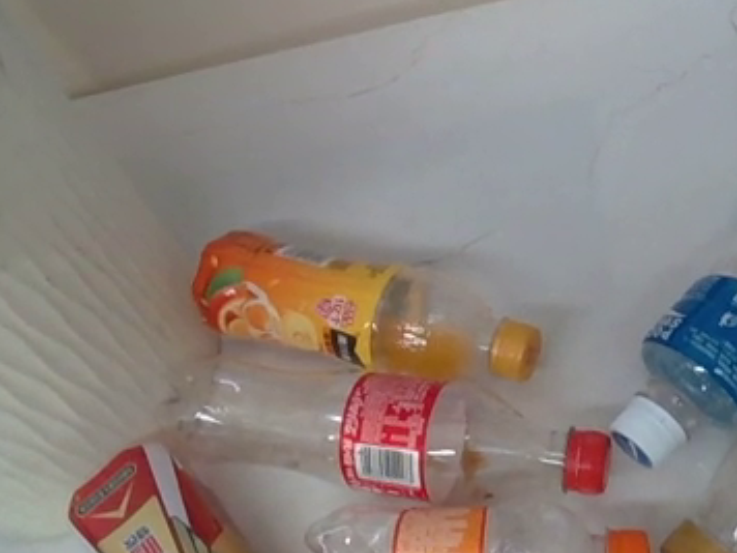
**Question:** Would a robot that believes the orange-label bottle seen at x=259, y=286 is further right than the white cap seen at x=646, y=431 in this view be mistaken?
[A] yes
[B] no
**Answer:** [A]

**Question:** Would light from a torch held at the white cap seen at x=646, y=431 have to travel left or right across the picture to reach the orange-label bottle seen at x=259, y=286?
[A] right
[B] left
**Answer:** [B]

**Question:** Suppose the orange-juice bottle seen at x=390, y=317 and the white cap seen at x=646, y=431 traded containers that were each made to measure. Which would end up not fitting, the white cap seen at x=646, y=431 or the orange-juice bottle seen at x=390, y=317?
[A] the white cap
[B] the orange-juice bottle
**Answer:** [B]

